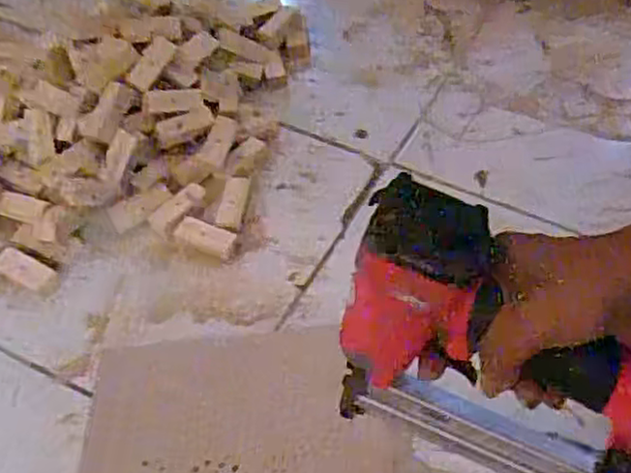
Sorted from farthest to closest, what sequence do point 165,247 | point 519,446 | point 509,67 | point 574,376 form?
1. point 509,67
2. point 165,247
3. point 519,446
4. point 574,376

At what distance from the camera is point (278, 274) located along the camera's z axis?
61.2 cm

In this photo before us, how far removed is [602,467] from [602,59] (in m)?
0.490

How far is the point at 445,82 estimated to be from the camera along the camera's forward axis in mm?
736

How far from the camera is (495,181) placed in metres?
0.656

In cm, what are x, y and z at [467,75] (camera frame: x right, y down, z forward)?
(16.5, -17.5, 73.7)

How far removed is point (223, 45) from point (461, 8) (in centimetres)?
27.6

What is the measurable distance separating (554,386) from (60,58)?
53.3cm

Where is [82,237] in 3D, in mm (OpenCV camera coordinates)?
(-191, -2, 642)

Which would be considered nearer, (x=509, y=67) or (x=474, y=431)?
(x=474, y=431)

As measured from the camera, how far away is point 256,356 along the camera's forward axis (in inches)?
22.53

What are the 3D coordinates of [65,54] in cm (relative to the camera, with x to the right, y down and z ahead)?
(-22.2, -16.8, 68.0)

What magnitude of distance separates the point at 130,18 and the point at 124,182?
0.153 metres

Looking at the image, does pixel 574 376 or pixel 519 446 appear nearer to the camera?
pixel 574 376

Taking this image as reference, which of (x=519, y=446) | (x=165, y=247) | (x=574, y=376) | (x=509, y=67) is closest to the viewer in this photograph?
(x=574, y=376)

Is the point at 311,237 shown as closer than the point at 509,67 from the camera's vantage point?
Yes

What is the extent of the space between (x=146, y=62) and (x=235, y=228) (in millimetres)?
178

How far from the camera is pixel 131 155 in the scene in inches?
25.76

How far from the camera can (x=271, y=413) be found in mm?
536

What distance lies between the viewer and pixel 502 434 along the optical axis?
1.364ft

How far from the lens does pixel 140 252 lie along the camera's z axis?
63.1 cm

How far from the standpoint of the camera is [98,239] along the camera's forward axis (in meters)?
0.641

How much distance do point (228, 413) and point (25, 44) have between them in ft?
1.424
